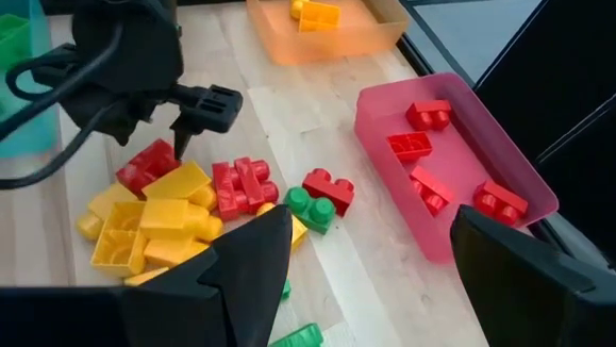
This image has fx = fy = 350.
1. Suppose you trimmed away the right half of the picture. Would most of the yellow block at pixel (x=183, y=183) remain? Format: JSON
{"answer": "yes"}
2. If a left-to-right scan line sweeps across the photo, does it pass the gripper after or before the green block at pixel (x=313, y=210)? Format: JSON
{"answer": "after"}
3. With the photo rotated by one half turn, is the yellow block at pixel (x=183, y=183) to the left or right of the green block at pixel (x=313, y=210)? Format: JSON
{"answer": "right"}
